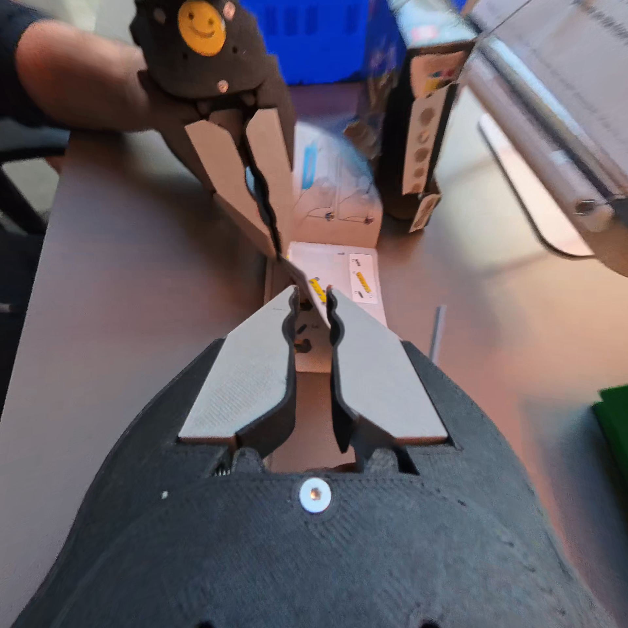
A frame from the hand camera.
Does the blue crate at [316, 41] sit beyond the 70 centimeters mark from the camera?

No.

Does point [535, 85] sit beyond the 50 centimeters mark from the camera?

No.

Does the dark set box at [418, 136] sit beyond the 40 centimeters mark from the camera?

No.

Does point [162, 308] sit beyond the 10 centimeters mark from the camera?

Yes.

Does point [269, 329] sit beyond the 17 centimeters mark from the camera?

No.

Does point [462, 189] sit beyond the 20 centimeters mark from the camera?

Yes.

